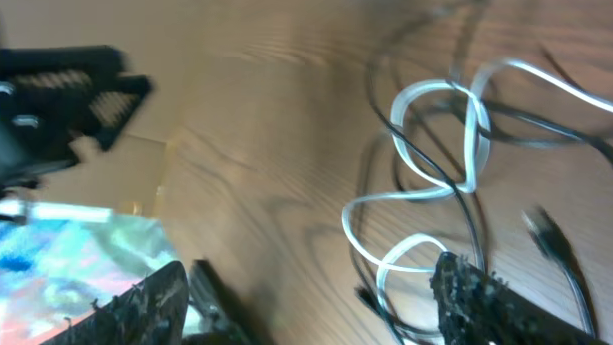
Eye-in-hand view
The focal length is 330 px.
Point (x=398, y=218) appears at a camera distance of 12.6 in.
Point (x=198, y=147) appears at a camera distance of 28.5 in.
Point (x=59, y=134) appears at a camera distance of 7.3 in.
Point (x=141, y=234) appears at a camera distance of 35.6 in.
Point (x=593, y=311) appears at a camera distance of 8.1 in.
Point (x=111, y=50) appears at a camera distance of 7.9 in.
